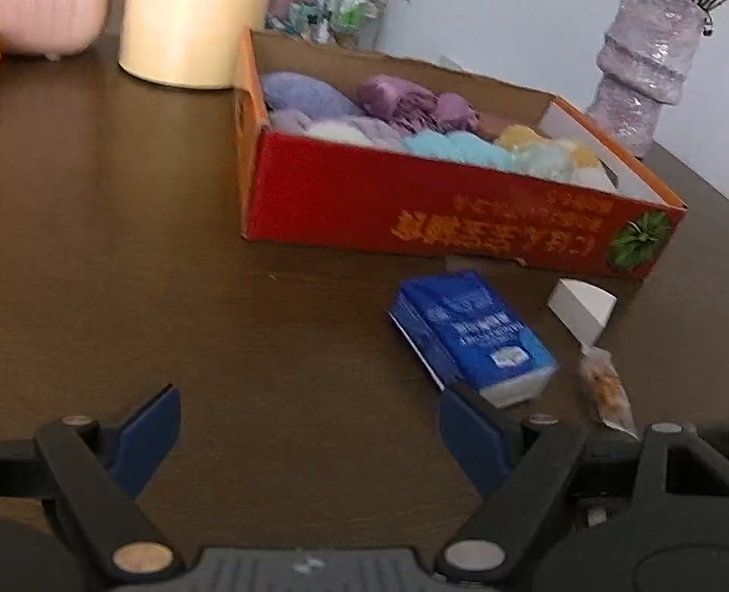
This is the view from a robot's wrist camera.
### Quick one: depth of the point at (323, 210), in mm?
315

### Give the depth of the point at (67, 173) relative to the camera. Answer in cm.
32.4

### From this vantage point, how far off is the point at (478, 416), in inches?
4.7

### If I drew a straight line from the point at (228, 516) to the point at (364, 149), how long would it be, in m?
0.193

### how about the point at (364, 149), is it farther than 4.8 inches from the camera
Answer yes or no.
yes

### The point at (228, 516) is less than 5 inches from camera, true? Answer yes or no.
no

